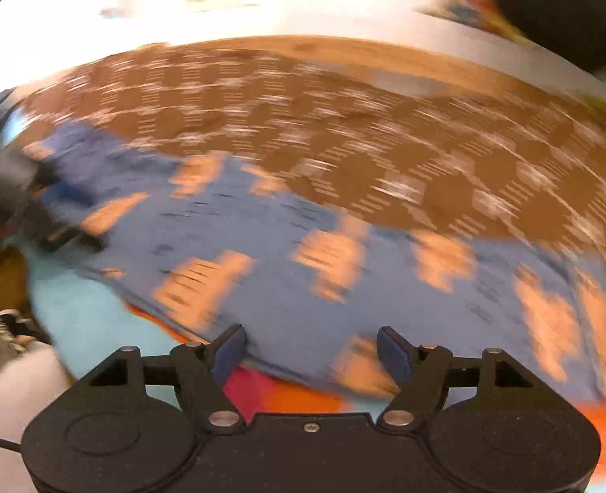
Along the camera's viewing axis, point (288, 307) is 7.4in out.
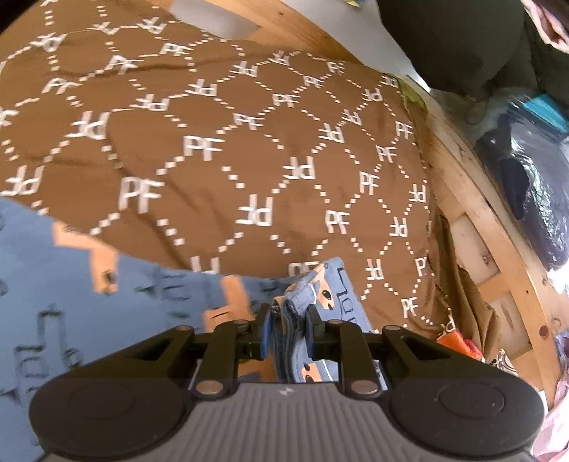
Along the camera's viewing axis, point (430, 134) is 19.0in out.
